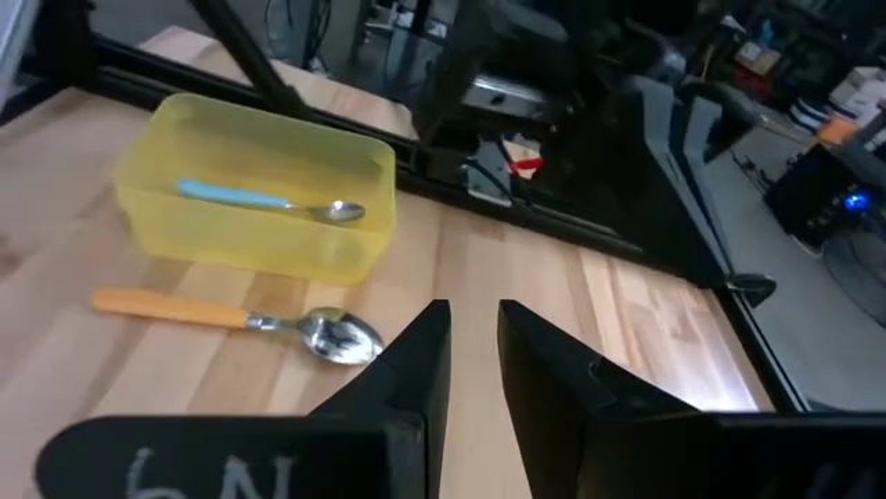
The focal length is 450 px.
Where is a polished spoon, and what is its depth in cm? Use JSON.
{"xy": [339, 212], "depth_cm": 40.1}
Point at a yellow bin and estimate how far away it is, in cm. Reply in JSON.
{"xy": [226, 144], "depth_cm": 39.1}
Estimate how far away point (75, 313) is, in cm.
27.6
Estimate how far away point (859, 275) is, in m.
2.64
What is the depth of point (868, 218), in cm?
262.5
